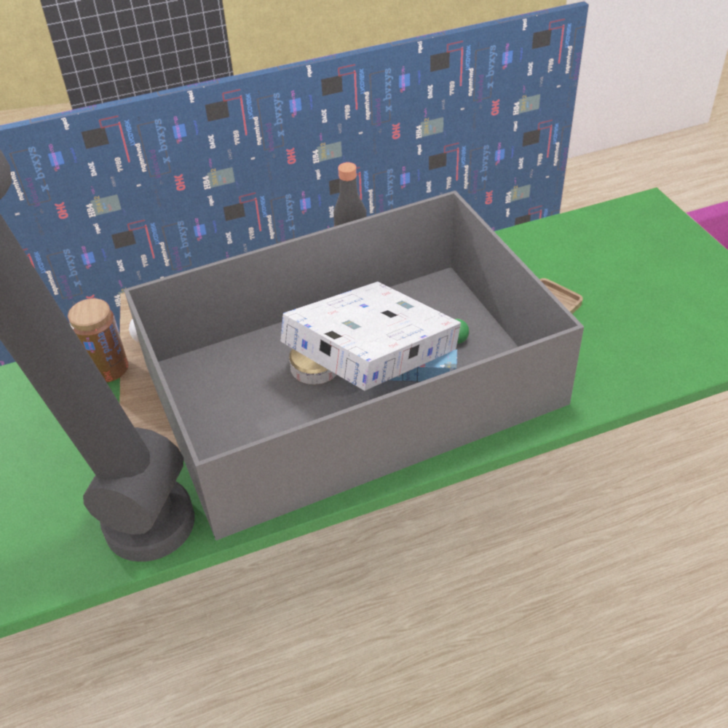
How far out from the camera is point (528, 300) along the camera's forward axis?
1458 millimetres

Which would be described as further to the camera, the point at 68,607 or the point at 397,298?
the point at 397,298

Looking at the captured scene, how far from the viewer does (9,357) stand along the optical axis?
2.00 metres

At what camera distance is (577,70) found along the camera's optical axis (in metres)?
2.05

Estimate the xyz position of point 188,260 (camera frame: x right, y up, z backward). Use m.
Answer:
(-0.390, 0.229, -2.003)

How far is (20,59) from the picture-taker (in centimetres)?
391.2

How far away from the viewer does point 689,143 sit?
3.65 metres

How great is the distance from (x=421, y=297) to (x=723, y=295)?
54.6cm

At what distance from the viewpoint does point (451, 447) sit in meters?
1.39

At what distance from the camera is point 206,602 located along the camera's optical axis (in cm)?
224.7

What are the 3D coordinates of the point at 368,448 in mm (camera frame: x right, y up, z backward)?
(6, -123, -1306)

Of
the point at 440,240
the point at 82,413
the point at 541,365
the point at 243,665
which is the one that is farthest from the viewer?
the point at 243,665

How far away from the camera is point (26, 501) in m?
1.36

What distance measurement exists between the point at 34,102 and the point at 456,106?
273.8 cm

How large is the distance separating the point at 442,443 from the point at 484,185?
985mm

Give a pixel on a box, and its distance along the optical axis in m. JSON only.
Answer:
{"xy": [370, 334], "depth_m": 1.395}

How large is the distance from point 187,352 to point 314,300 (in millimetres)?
243

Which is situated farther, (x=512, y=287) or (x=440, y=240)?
(x=440, y=240)
